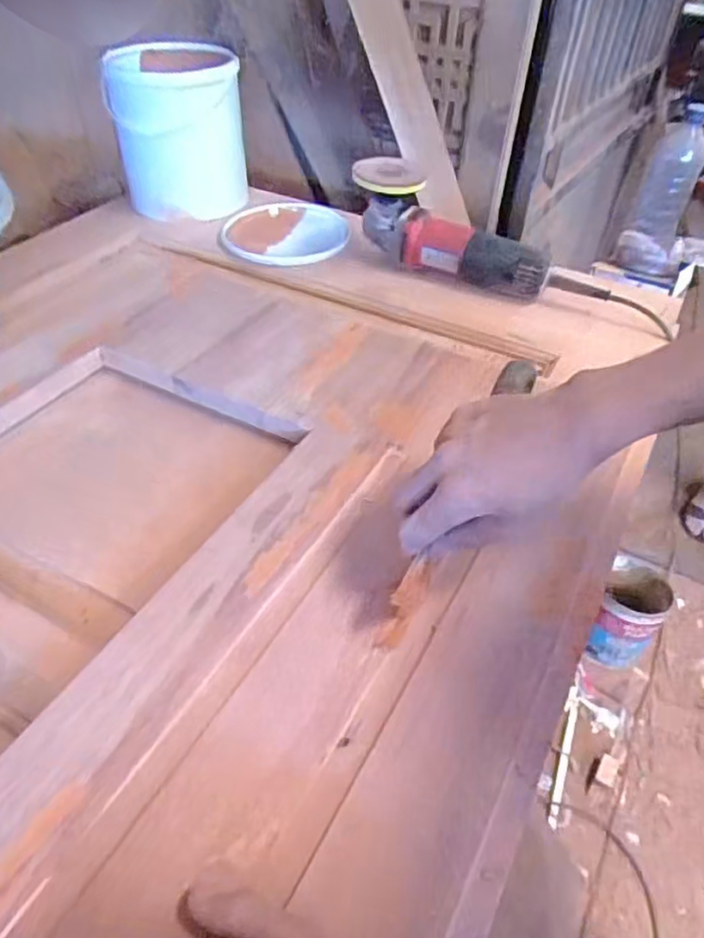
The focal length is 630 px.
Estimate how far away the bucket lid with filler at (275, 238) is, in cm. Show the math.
Edge pixels: (217, 236), (350, 236)
True size ≈ 18.4 cm
Apparent size = 350 - 217 = 133 px
Depth = focal length × true size / apparent size = 630 × 18.4 / 133 = 87.2 cm
